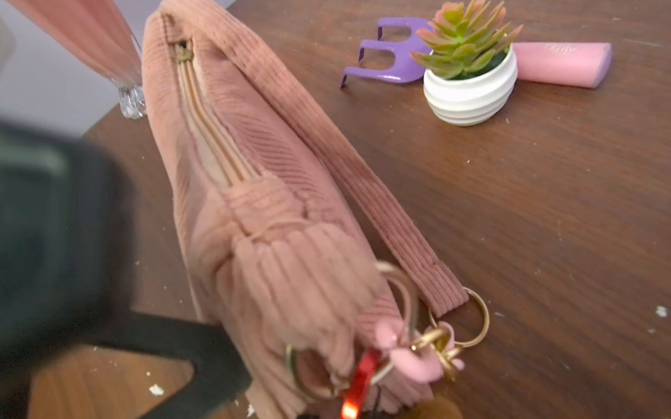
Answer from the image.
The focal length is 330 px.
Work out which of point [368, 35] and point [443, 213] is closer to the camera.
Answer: point [443, 213]
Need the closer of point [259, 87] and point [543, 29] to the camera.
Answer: point [259, 87]
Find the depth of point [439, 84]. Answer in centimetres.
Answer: 24.2
